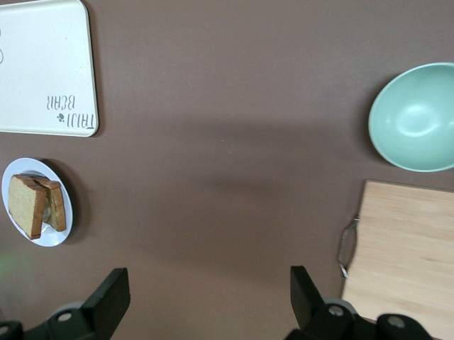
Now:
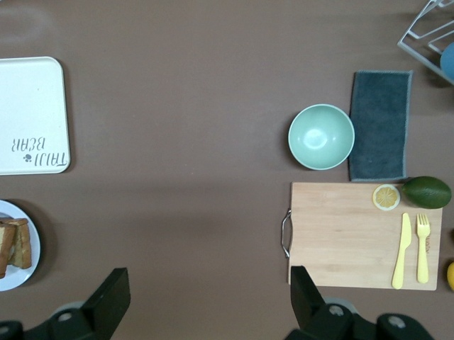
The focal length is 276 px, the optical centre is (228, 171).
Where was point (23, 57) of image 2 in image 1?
out of view
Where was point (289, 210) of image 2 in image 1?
[356, 218]
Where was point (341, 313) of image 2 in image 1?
on the gripper
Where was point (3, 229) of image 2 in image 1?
[34, 192]
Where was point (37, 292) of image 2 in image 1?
[76, 252]
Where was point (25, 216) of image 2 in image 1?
[58, 179]
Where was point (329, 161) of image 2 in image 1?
[434, 160]
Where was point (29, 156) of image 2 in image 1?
[62, 116]
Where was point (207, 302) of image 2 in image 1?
[237, 303]
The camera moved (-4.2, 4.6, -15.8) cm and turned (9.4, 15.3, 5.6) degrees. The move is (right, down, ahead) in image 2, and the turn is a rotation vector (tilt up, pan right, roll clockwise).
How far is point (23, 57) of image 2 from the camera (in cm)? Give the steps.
Same point in image 1: out of view, so can't triangulate
Depth by eye ~ 62.5 cm
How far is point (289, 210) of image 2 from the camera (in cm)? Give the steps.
Same point in image 1: (356, 218)
Lens distortion: small
With the camera's turn undone = (356, 218) rotated by (-9.4, -15.3, -5.6) degrees = (283, 252)
Parallax in y = 252 - 210 = 42 px
Pixels from centre = 252 - 171 = 81 px
Depth = (focal length * move down - pixels from centre * move ahead) / parallax = (276 * 4.6 - 81 * (-15.8)) / 42 = (1269.6 - (-1279.8)) / 42 = 2549.4 / 42 = 60.7 cm
